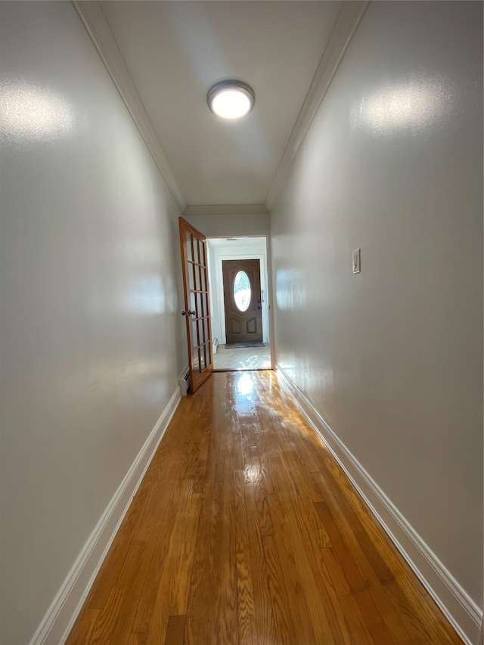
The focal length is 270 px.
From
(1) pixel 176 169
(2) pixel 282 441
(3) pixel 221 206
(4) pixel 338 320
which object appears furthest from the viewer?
(3) pixel 221 206

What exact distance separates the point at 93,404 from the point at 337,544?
1121 mm

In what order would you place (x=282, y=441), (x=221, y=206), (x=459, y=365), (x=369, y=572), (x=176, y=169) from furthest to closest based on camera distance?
(x=221, y=206) > (x=176, y=169) > (x=282, y=441) > (x=369, y=572) > (x=459, y=365)

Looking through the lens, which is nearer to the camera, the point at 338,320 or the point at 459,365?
the point at 459,365

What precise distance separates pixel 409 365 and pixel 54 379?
1187mm

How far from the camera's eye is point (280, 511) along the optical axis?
4.14 ft

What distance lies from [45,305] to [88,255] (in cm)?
35

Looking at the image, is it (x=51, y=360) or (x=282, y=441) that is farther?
(x=282, y=441)

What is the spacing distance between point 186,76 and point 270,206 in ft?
6.95

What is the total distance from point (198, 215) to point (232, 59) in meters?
2.30

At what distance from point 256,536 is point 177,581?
338mm

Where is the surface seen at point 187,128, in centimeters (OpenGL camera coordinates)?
(-41, 143, -200)

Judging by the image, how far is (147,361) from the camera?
5.99 feet

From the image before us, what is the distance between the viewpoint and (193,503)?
1.34 meters

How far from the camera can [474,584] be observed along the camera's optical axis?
0.74m

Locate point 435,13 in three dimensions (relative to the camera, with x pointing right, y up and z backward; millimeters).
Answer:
(553, 881, -769)

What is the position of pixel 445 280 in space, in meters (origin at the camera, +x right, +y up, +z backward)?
(0.59, 0.12, -0.79)

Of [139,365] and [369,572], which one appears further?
[139,365]

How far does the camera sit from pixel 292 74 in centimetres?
155

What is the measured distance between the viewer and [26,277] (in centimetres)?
74

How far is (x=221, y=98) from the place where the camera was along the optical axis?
1.67m

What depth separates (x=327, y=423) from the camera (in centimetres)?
182

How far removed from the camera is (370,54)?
1116mm
